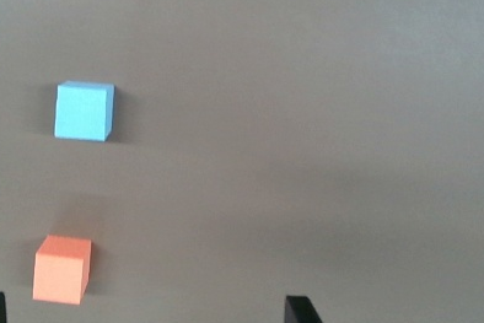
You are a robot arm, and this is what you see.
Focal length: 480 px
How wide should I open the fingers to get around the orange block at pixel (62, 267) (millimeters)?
Approx. 67 millimeters.

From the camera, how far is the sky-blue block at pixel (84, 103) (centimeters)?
Approx. 54.6 centimeters.

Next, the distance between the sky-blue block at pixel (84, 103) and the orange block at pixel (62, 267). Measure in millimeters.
Approx. 212 millimeters.

